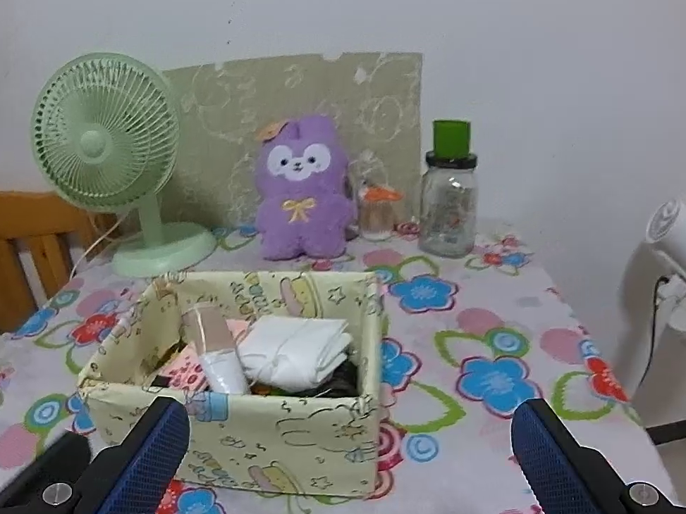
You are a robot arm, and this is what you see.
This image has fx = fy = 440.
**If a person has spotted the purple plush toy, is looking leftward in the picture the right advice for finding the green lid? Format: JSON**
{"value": "no"}

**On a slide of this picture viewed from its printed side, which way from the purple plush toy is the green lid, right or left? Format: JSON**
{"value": "right"}

